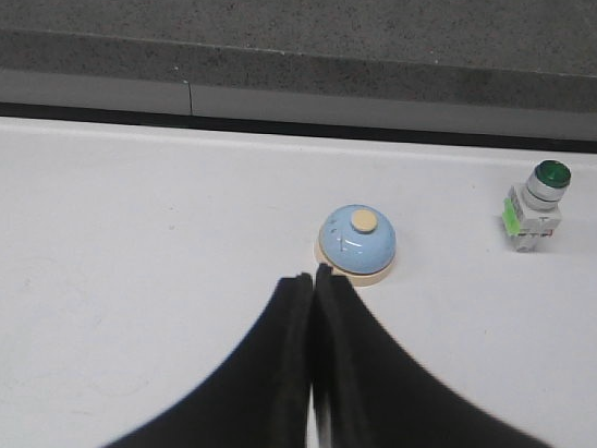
I want to know how far pixel <16, 246> is from the camera. 40.7 cm.
Tell me which of pixel <149, 305> and pixel <196, 171> is more distant from the lens. Pixel <196, 171>.
If I drew a straight line from pixel <159, 189> to pixel <510, 156>, how long would it be? 33.2 cm.
What's the distance to pixel <387, 198> from the camera position? 47.0 cm.
How far away from the viewer does pixel <168, 157> sit? 47.6 cm.
camera to pixel <159, 189> distance pls 45.4 cm.
At what distance from the camera does pixel <510, 156> appear? 51.5 cm.
